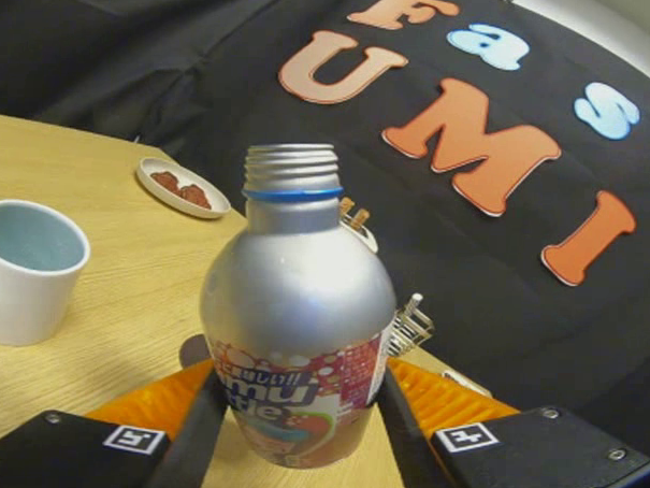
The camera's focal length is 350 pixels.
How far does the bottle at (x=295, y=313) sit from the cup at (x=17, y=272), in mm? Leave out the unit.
141
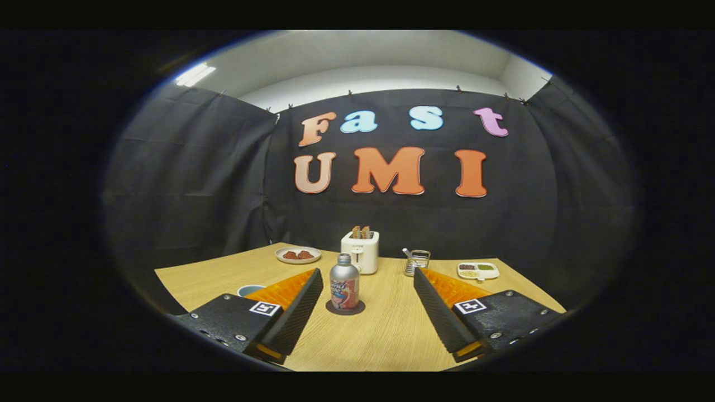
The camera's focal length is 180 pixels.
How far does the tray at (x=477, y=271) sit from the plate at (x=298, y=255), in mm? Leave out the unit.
754
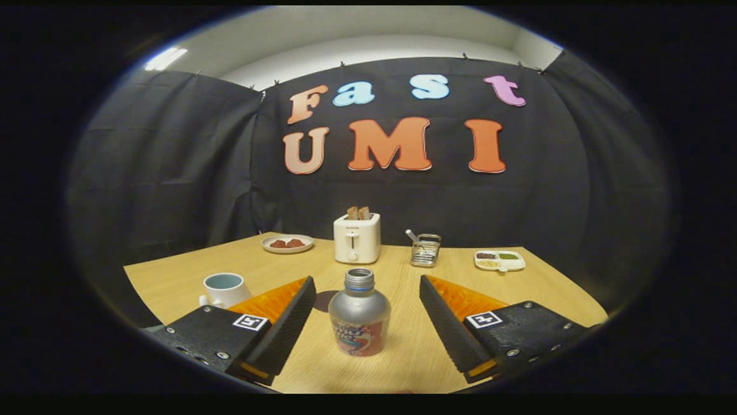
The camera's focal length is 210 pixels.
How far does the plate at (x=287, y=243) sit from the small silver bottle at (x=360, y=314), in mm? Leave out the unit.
626
